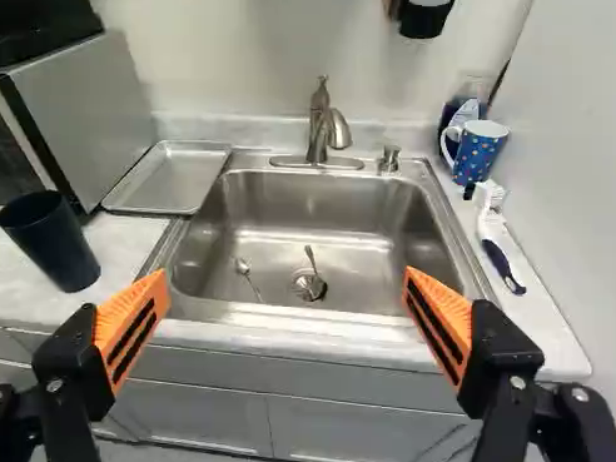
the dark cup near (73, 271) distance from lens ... 46.2 cm
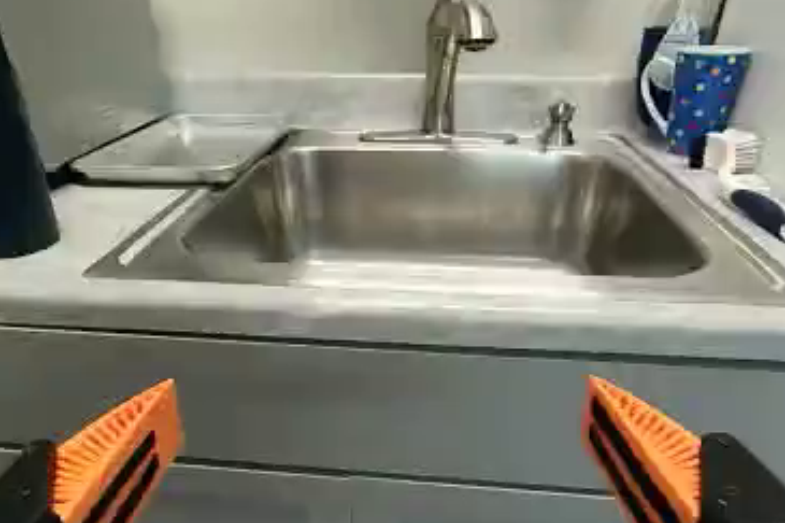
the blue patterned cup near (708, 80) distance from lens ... 64.2 cm
